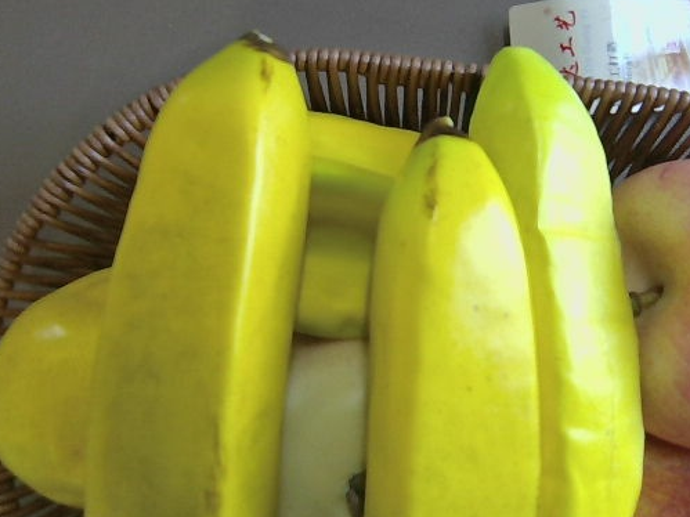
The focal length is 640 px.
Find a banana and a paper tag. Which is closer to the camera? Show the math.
Banana: pixel (454, 397), depth: about 13.6 cm
Paper tag: pixel (617, 38), depth: about 23.2 cm
Compare the depths: 13.6 < 23.2
Closer: banana
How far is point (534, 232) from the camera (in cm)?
15.8
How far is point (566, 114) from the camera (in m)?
0.168
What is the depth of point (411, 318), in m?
0.139
